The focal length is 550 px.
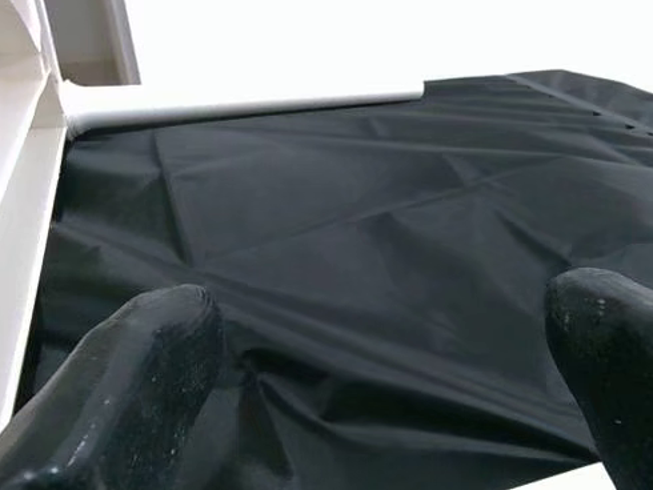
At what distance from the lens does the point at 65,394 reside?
0.062 meters

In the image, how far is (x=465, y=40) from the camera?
71.6cm

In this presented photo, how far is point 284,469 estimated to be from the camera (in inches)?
7.95

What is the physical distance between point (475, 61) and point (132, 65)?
0.438m

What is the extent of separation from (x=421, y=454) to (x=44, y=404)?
17.2 cm

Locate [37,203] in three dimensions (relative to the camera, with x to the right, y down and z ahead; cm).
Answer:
(-16.8, -2.4, 31.8)

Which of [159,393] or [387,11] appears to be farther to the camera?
[387,11]

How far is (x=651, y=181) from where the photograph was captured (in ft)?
1.387

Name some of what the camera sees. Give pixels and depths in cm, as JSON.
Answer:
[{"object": "wall", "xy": [307, 12], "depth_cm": 62.4}]

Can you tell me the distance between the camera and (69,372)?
0.216 ft

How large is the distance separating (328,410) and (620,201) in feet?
0.945

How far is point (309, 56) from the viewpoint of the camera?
2.133 feet

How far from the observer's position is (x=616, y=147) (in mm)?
501

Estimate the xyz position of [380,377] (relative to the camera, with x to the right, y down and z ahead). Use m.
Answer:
(0.024, 0.059, 0.237)

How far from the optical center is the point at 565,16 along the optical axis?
2.467 feet

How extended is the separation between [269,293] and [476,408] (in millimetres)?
123

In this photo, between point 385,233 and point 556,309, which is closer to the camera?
point 556,309

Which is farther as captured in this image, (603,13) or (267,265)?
(603,13)
